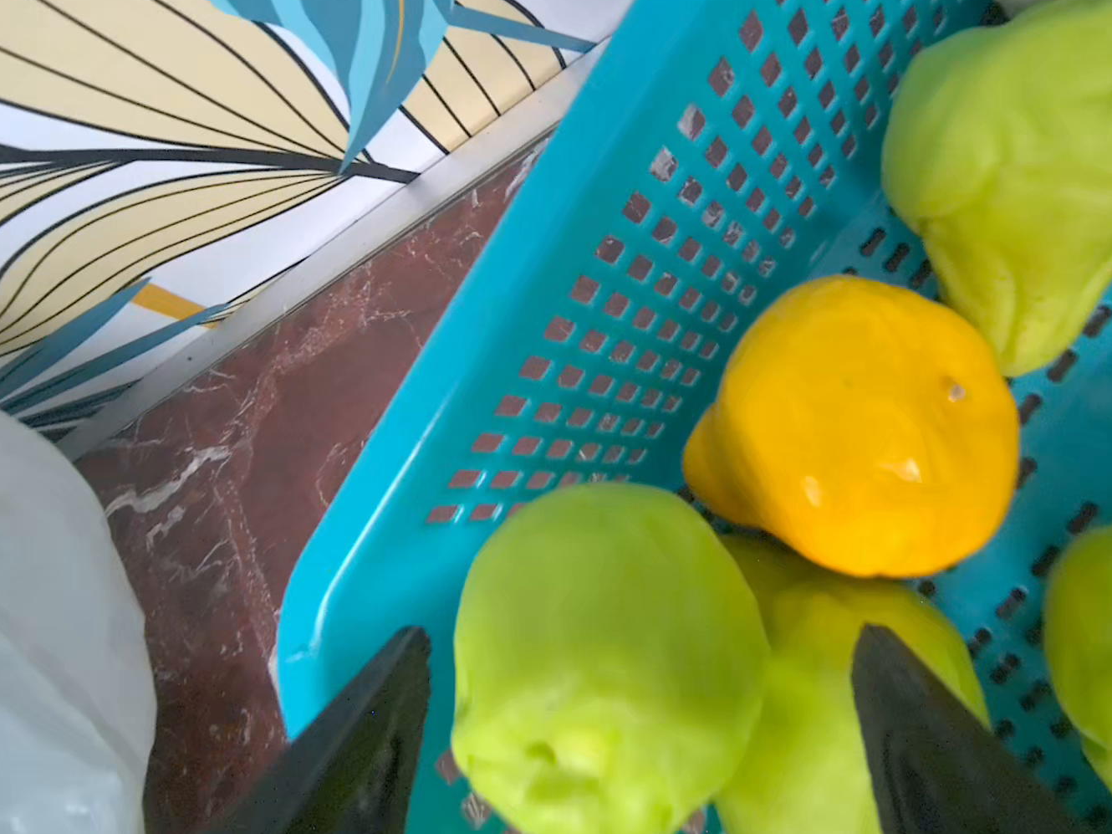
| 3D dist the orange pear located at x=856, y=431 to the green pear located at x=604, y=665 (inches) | 2.7 |
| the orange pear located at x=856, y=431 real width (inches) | 2.8 |
